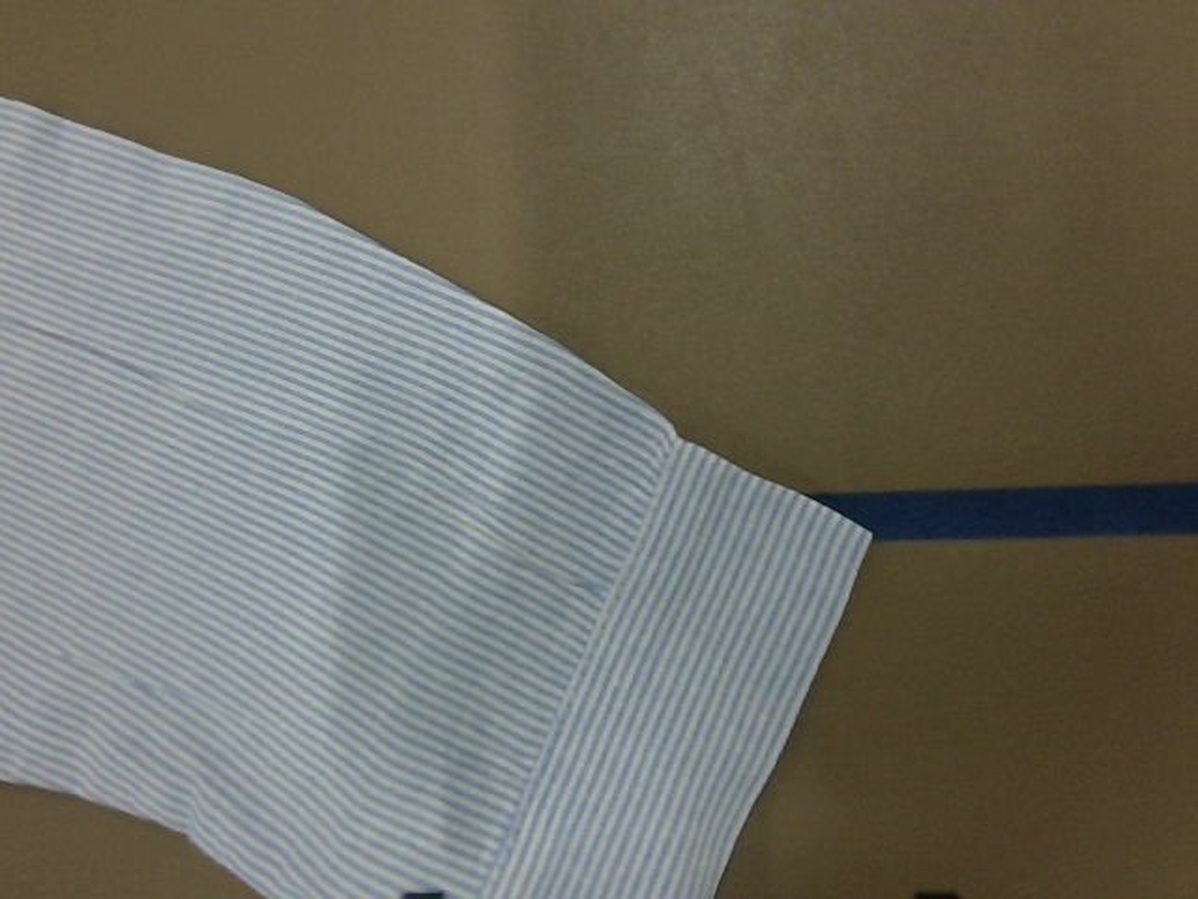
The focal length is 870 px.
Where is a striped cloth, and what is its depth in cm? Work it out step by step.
Location: (380, 607)
Endpoints: (202, 846), (453, 286)
Span in the image = sqrt((453 - 202)^2 + (846 - 286)^2) = 614 px
Physical span: about 13.6 cm
Depth = focal length * physical span / span in the image = 870 * 13.6 / 614 = 19.3 cm
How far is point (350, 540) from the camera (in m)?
0.192
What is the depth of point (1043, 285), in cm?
17.3
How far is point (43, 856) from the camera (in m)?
0.200
